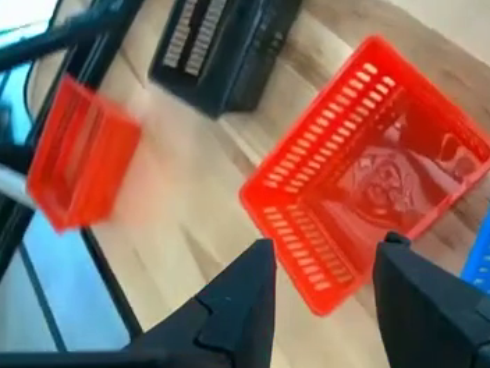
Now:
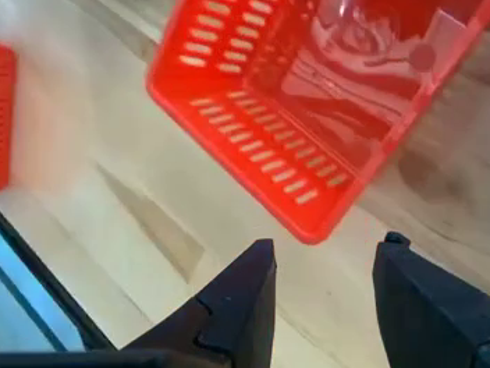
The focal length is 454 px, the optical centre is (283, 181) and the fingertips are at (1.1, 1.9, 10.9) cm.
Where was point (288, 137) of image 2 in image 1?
[319, 243]
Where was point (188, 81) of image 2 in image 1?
[265, 194]
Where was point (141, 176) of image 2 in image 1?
[212, 242]
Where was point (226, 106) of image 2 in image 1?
[283, 214]
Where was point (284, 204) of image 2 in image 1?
[308, 287]
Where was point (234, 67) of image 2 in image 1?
[294, 189]
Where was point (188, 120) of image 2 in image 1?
[258, 218]
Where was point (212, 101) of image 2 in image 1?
[276, 209]
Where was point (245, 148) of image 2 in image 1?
[290, 245]
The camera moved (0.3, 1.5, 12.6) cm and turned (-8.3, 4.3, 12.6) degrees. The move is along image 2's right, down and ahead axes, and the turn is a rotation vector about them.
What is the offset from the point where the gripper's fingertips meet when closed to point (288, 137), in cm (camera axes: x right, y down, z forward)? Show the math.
Match in image 1: (319, 243)
Lens distortion: small
Without the rotation = (319, 243) rotated by (8.3, -4.3, -12.6) degrees = (290, 172)
Parallax in y = 172 - 137 = 35 px
Pixels from centre = 172 - 181 = -9 px
Depth = (focal length * move down - pixels from centre * move ahead) / parallax = (454 * 1.5 - (-9) * 12.6) / 35 = (681 - (-113.4)) / 35 = 794.4 / 35 = 22.7 cm
Right of the camera = (x - centre x) * depth / focal length = (288 - 283) * 22.7 / 454 = 0.2 cm
Down from the camera = (y - centre y) * depth / focal length = (137 - 181) * 22.7 / 454 = -2.2 cm
From the fingertips = (right, down, depth) - fingertips = (0.2, -2.2, 22.7) - (1.1, 1.9, 10.9) = (-0.9, -4.1, 11.8) cm
If I closed now, would that point be between the fingertips? no
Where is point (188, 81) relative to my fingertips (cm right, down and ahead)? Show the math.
Match in image 1: (265, 194)
Lens distortion: small
Without the rotation = (265, 194) rotated by (8.3, -4.3, -12.6) degrees = (227, 136)
Parallax in y = 136 - 81 = 55 px
Pixels from centre = 136 - 181 = -45 px
Depth = (focal length * move down - pixels from centre * move ahead) / parallax = (454 * 1.5 - (-45) * 12.6) / 55 = (681 - (-567)) / 55 = 1248 / 55 = 22.7 cm
Right of the camera = (x - centre x) * depth / focal length = (188 - 283) * 22.7 / 454 = -4.8 cm
Down from the camera = (y - centre y) * depth / focal length = (81 - 181) * 22.7 / 454 = -5.0 cm
From the fingertips = (right, down, depth) - fingertips = (-4.8, -5.0, 22.7) - (1.1, 1.9, 10.9) = (-5.9, -6.9, 11.8) cm
If I closed now, would that point be between the fingertips? no
